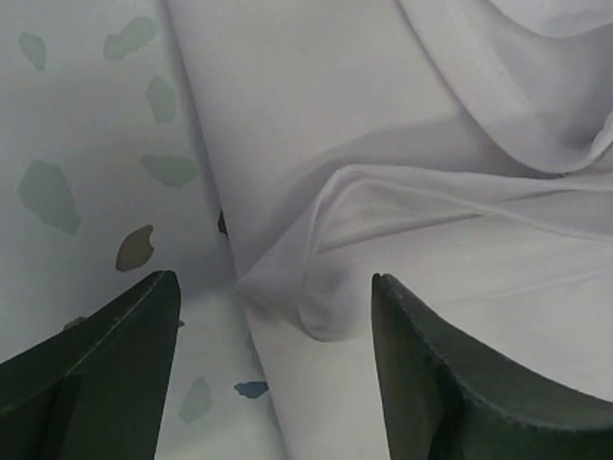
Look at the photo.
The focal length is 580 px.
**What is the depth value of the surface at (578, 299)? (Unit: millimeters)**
215 mm

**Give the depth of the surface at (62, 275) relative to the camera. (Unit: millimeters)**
148 mm

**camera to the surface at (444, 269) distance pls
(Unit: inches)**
6.8 in

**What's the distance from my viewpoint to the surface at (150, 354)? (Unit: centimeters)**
12.0 cm

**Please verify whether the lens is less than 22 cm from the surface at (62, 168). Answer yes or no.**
yes

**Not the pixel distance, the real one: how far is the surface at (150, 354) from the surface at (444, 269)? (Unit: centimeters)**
9.2 cm

